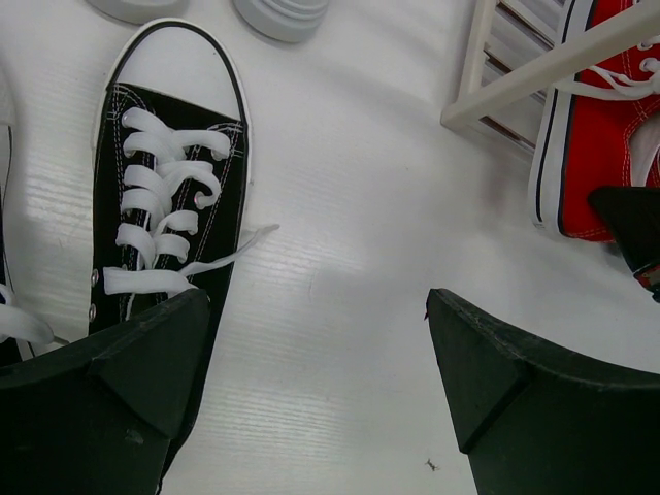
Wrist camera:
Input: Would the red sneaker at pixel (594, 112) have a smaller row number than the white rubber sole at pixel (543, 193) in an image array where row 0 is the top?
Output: yes
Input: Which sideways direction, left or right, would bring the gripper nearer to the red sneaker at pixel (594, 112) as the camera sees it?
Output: right
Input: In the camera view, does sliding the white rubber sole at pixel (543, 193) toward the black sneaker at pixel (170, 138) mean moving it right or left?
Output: left
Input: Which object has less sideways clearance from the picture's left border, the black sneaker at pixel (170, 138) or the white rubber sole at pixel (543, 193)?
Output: the black sneaker
